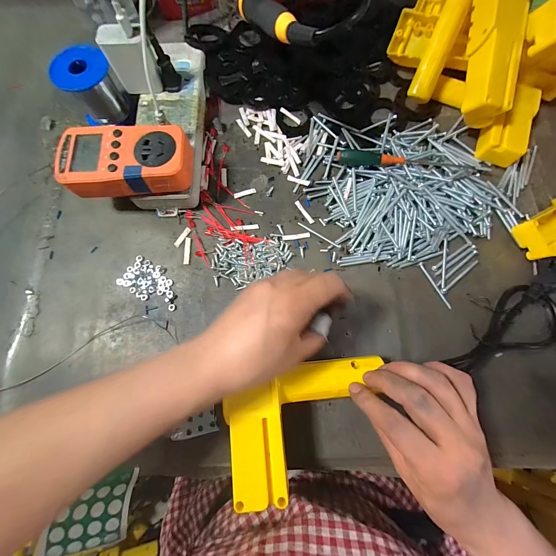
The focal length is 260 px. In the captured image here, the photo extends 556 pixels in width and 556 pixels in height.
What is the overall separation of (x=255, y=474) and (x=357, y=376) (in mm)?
114

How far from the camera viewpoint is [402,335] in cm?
27.6

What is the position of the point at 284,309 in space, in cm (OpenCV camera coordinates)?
(0.5, 2.1, 17.5)

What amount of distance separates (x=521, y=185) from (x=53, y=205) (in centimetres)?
58.9

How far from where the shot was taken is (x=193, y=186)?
0.991 feet

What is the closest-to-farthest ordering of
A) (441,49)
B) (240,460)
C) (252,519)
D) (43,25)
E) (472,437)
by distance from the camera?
(472,437) → (240,460) → (252,519) → (441,49) → (43,25)

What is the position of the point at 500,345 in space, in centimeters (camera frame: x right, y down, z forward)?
(23.4, 7.0, 27.5)

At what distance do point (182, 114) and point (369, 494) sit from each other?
0.496 metres

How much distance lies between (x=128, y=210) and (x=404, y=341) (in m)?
0.357

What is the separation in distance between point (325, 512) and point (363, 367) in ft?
0.374

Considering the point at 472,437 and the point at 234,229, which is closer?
the point at 472,437

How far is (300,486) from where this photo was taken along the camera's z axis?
0.279 meters

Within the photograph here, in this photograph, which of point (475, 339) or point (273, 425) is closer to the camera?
point (273, 425)

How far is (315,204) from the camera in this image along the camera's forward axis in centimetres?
32.0

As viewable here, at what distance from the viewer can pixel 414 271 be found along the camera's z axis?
29.4cm

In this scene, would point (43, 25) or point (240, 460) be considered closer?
point (240, 460)

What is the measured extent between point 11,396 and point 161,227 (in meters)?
0.238

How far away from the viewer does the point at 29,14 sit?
0.450 metres

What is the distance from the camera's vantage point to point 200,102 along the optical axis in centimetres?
34.4

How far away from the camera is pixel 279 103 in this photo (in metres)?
0.362

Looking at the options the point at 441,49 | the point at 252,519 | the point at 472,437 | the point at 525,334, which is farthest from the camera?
the point at 441,49

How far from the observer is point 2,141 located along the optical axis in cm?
36.4

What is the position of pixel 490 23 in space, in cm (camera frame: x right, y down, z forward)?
(22.2, -26.6, 27.4)
